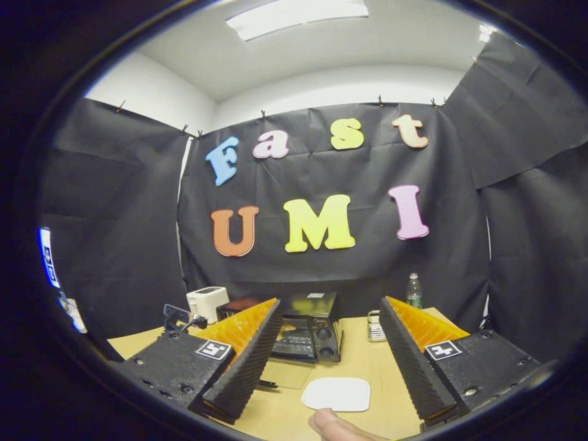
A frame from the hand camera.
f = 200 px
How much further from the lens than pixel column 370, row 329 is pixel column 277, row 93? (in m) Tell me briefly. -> Pixel column 277, row 93 sits 1.668 m further back.
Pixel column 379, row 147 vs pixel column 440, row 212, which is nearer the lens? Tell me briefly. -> Going with pixel column 440, row 212.
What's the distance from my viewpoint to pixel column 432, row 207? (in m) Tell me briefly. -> Somewhere near 0.795 m.
